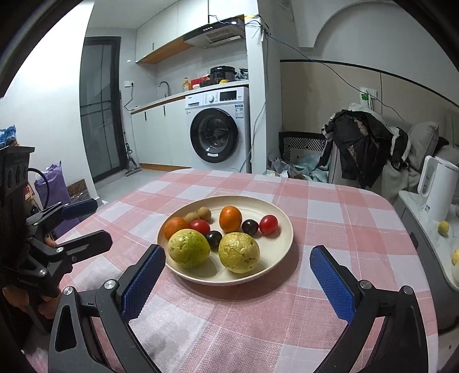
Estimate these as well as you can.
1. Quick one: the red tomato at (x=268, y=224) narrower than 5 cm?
yep
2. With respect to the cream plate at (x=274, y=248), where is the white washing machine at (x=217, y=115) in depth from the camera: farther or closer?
farther
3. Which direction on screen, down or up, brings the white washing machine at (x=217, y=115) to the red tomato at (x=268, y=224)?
down
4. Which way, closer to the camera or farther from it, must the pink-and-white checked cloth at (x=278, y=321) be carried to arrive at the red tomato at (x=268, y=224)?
farther
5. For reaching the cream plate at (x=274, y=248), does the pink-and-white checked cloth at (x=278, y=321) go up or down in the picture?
up
